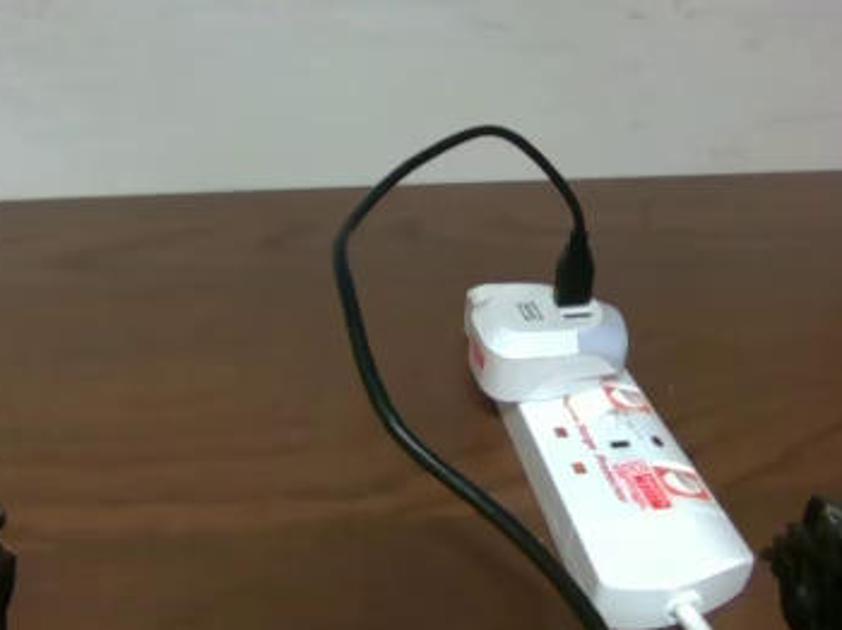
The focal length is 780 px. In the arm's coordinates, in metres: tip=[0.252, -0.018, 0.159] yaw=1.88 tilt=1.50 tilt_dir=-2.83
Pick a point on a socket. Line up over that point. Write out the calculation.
Socket: pixel (621, 482)
Where the gripper would land: below the image
Gap right in the image ≈ 0.090 m
Gap up in the image ≈ 0.164 m
Image right, in the arm's axes = (cos(yaw), sin(yaw)) = (cos(1.88), sin(1.88)) = (-0.304, 0.953)
Image up, in the arm's axes = (-sin(yaw), cos(yaw)) = (-0.953, -0.304)
Move = gap right × image right + gap up × image up = 0.090 × (-0.304, 0.953) + 0.164 × (-0.953, -0.304) = (-0.184, 0.036) m
Goal = tip + move = (0.252, -0.018) + (-0.184, 0.036) = (0.068, 0.018) m
Length of the move = √((-0.184)² + 0.036²) = 0.187 m
Lined up to begin with (within 0.02 m)? 0.187 ≥ 0.02, so no
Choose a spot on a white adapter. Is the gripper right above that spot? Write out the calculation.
White adapter: pixel (544, 337)
Where the gripper would land: below the image
Gap right in the image ≈ 0.070 m
Gap up in the image ≈ 0.228 m
Image right, in the arm's axes = (cos(yaw), sin(yaw)) = (cos(1.88), sin(1.88)) = (-0.304, 0.953)
Image up, in the arm's axes = (-sin(yaw), cos(yaw)) = (-0.953, -0.304)
Move = gap right × image right + gap up × image up = 0.070 × (-0.304, 0.953) + 0.228 × (-0.953, -0.304) = (-0.239, -0.003) m
Goal = tip + move = (0.252, -0.018) + (-0.239, -0.003) = (0.013, -0.021) m
Length of the move = √((-0.239)² + (-0.003)²) = 0.239 m
Lined up (within 0.02 m)? 0.239 ≥ 0.02, so no
